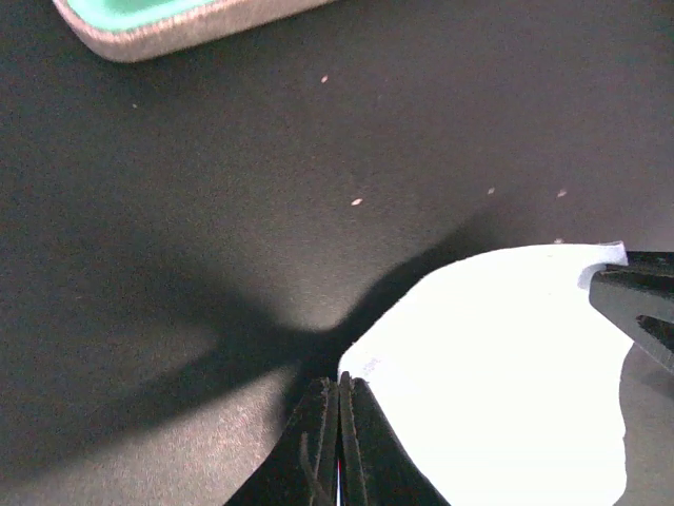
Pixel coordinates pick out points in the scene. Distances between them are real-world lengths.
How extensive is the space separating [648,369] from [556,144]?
111 mm

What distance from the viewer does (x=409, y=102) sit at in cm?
11.4

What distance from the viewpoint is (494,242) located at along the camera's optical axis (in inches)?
5.23

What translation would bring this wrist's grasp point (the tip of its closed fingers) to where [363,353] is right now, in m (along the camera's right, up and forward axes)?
(0.006, 0.007, 0.015)

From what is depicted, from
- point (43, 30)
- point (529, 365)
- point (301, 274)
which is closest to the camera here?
point (43, 30)

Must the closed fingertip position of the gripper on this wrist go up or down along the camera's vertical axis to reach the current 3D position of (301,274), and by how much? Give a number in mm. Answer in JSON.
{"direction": "up", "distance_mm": 28}

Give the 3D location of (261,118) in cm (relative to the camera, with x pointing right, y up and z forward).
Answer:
(-1.8, 3.3, 10.0)

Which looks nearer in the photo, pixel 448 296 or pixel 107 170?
pixel 107 170

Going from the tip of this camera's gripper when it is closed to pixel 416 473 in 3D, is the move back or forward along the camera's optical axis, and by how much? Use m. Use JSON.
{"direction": "back", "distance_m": 0.040}

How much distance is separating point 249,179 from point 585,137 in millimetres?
118

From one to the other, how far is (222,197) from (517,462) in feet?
0.427

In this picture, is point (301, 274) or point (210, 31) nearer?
point (210, 31)

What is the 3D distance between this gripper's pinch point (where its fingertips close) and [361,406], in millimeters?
21

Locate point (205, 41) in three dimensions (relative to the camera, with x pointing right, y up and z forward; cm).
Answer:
(-2.9, 4.7, 8.9)

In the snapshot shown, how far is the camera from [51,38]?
82 mm

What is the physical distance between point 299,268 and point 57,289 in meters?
0.054

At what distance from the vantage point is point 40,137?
0.083 meters

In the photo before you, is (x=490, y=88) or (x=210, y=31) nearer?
(x=210, y=31)

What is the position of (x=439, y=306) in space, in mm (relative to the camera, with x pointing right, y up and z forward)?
(29, -14, 118)

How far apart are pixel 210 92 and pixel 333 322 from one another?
0.214 feet

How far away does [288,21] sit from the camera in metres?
0.099

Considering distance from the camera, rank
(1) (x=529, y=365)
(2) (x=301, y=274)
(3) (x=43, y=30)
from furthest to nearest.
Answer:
(1) (x=529, y=365), (2) (x=301, y=274), (3) (x=43, y=30)

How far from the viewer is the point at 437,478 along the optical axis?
129 mm

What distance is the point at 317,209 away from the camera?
0.355ft

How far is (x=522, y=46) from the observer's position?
127 millimetres

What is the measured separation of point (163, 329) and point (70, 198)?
0.035 m

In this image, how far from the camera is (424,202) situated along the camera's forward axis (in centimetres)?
12.1
